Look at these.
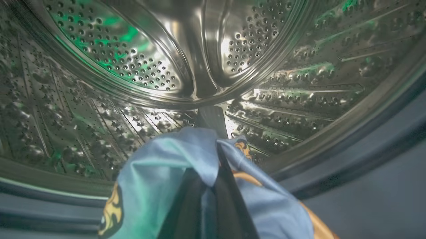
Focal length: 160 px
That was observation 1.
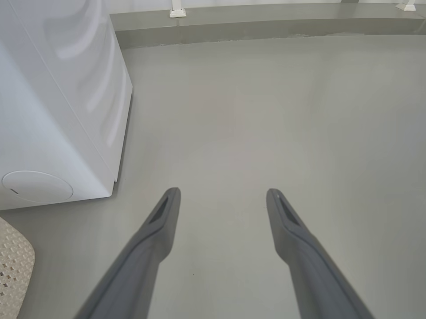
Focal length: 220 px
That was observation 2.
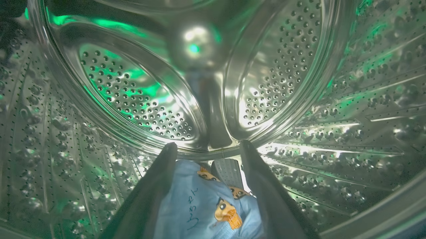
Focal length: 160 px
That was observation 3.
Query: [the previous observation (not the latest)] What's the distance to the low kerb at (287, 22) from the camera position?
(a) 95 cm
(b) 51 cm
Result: (a)
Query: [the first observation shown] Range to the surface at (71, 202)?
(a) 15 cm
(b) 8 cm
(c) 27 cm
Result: (a)
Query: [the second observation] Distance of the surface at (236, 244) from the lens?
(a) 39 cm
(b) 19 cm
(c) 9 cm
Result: (a)
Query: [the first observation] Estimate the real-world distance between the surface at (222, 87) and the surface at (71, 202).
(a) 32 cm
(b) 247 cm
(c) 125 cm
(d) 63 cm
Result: (a)
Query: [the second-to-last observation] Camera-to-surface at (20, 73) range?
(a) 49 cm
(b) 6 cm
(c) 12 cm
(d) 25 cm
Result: (d)
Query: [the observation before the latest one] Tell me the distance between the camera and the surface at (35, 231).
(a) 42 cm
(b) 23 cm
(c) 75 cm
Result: (a)
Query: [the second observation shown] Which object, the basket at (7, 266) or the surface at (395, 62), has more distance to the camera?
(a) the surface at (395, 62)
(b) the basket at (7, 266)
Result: (a)
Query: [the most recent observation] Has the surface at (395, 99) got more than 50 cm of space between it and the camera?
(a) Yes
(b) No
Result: (b)
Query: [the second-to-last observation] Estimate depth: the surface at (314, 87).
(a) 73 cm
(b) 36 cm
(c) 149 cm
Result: (a)
